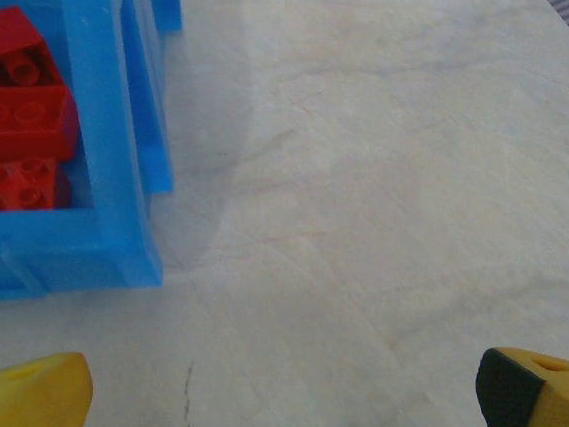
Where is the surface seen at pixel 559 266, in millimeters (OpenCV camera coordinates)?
(135, 26, 192)

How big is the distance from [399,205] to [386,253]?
31mm

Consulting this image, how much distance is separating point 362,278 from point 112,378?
0.111m

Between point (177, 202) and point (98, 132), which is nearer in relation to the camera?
point (98, 132)

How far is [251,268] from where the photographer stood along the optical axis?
6.96 inches

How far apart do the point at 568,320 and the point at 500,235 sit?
48 mm

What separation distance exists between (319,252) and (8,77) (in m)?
0.185

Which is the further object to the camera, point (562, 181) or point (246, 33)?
point (246, 33)

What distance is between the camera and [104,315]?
0.159 metres

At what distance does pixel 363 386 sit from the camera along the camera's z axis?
15.2 cm

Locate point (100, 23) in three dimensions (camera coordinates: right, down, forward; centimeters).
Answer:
(-4.3, -4.5, 9.2)

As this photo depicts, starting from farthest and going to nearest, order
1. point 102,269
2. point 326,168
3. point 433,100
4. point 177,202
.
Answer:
point 433,100 → point 326,168 → point 177,202 → point 102,269

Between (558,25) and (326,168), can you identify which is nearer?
(326,168)

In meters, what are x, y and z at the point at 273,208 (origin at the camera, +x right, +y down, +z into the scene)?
(-0.006, -0.002, 0.196)

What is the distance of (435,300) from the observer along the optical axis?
17.6cm

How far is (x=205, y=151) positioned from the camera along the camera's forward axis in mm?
213

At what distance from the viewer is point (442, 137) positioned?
23.5cm

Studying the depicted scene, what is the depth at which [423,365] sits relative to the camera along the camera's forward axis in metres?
0.159

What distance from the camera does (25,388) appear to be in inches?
2.74

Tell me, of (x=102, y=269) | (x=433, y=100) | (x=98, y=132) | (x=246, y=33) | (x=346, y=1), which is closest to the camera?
(x=98, y=132)

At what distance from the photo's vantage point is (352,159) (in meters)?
0.220

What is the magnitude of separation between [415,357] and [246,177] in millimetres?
117

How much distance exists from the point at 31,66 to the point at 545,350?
0.281m
